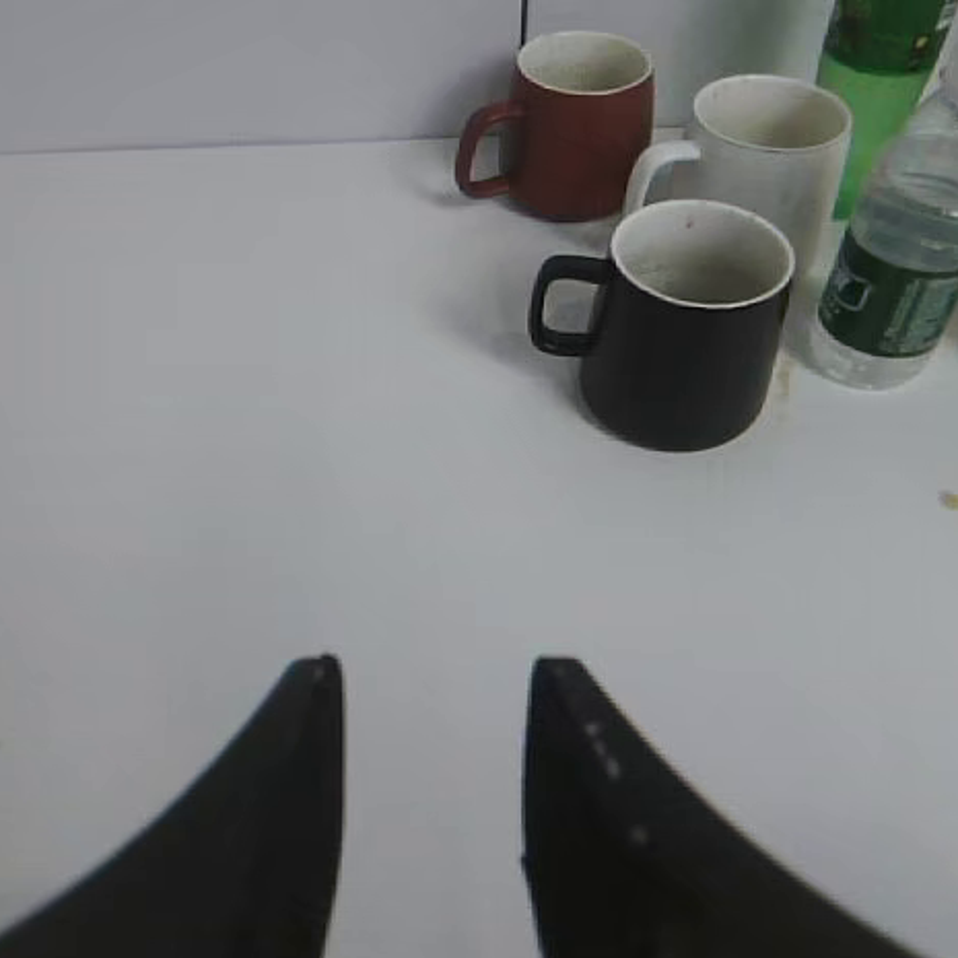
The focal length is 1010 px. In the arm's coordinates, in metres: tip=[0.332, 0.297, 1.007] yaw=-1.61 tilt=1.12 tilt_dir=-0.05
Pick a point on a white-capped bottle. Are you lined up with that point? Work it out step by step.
White-capped bottle: at (926, 217)
Going straight down, the gripper lands: below the picture
Error right in the picture ≈ 0.222 m
Error up in the picture ≈ 0.325 m
Picture right, in the arm's axes = (cos(yaw), sin(yaw)) = (cos(-1.61), sin(-1.61)) = (-0.039, -0.999)
Picture up, in the arm's axes = (-sin(yaw), cos(yaw)) = (0.999, -0.039)
Move = error right × picture right + error up × picture up = 0.222 × (-0.039, -0.999) + 0.325 × (0.999, -0.039) = (0.316, -0.234) m
New position = tip + move = (0.332, 0.297) + (0.316, -0.234) = (0.648, 0.063) m
Distance to move = √(0.316² + (-0.234)²) = 0.393 m
Lined up (within 0.02 m)? 0.393 ≥ 0.02, so no
